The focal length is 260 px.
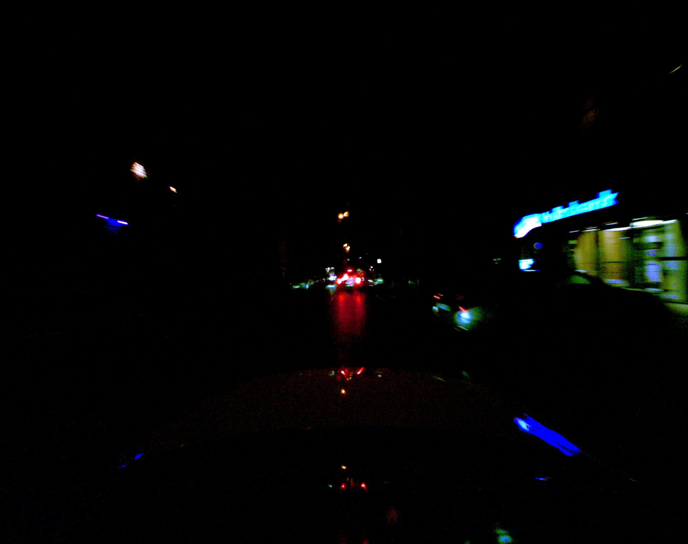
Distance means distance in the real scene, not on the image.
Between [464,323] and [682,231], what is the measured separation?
9.17 m

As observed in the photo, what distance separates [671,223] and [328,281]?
112 feet

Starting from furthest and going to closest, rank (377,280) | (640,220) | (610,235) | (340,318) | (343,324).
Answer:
1. (377,280)
2. (610,235)
3. (640,220)
4. (340,318)
5. (343,324)

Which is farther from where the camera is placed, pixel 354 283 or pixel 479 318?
pixel 354 283

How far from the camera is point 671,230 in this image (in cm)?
875

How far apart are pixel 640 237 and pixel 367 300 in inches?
453

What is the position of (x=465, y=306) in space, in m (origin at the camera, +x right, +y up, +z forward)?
(2.37, -0.73, 5.23)

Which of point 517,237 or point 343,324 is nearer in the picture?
point 343,324

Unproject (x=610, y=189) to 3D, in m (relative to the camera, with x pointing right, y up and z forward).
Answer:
(10.05, 3.06, 9.90)

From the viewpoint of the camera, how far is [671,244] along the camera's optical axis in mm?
8795

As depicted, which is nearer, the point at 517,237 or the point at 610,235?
the point at 610,235

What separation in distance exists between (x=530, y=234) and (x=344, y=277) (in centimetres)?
1430

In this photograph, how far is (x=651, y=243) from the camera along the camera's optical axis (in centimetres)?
906

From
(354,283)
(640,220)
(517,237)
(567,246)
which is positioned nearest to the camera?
(640,220)

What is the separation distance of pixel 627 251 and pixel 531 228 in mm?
4215

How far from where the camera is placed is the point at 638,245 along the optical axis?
8.90 meters

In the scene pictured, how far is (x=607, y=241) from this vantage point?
35.9 feet

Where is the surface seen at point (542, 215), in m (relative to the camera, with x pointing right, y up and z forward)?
(9.25, 2.60, 12.29)

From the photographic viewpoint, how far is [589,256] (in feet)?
36.4

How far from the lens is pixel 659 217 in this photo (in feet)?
29.0

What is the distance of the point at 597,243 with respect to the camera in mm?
10449

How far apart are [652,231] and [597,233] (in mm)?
1513

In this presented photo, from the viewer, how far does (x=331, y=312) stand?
10631mm
